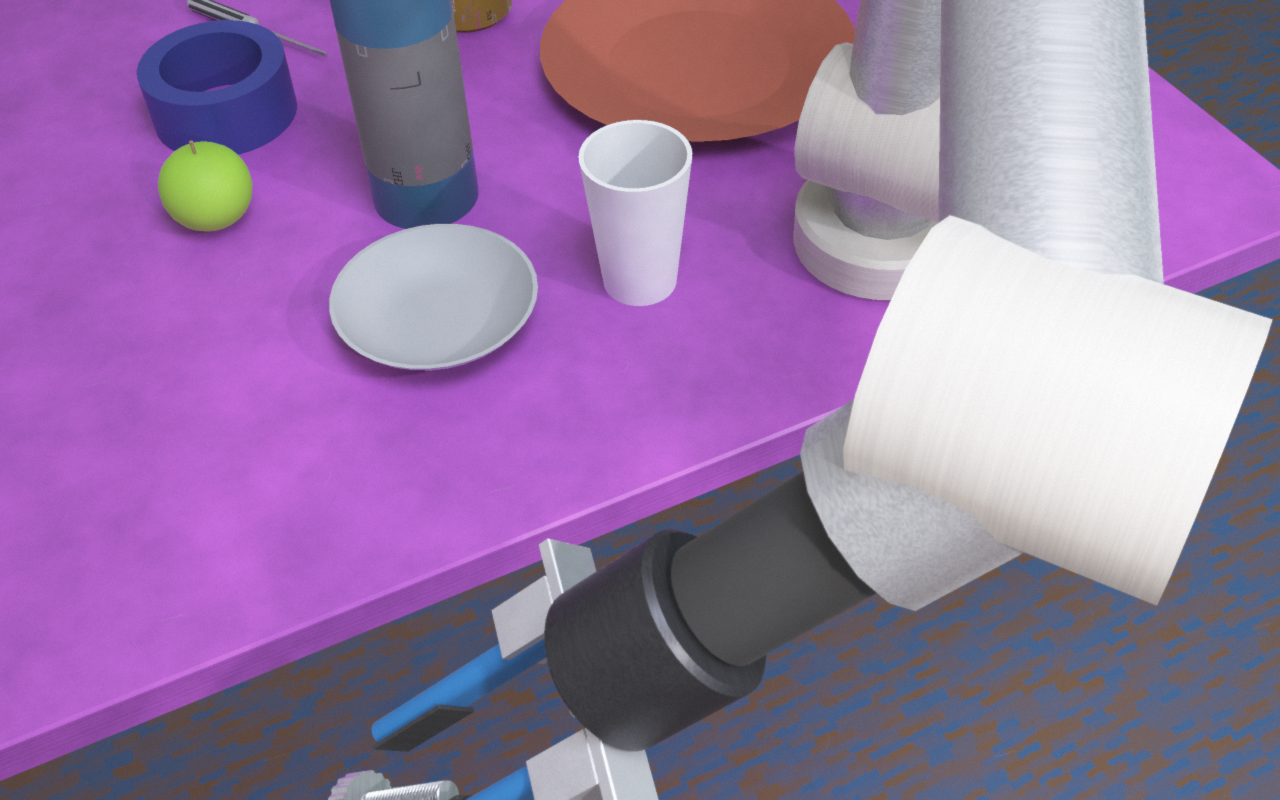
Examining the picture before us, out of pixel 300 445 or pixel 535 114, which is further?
pixel 535 114

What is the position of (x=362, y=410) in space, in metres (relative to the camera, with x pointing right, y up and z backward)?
(-0.173, -0.007, -0.886)

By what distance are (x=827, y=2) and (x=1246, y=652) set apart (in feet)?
3.347

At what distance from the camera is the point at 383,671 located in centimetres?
171.8

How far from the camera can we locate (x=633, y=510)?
849mm

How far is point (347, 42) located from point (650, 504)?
348 mm

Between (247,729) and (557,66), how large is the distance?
95.3cm

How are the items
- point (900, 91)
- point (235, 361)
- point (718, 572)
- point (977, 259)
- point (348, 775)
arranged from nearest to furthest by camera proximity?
point (977, 259) → point (718, 572) → point (348, 775) → point (900, 91) → point (235, 361)

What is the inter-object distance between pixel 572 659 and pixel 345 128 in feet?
2.251

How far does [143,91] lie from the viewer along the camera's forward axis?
1.041 m

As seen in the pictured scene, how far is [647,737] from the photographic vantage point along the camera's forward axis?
1.638 ft

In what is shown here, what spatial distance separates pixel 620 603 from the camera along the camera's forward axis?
484 mm

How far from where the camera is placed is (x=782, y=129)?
3.486ft

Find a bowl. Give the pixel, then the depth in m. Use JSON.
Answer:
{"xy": [433, 296], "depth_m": 0.947}

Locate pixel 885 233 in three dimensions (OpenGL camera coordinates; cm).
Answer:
(16.0, 10.8, -92.2)

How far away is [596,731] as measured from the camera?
496 millimetres

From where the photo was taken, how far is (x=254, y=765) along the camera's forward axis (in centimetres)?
163.9
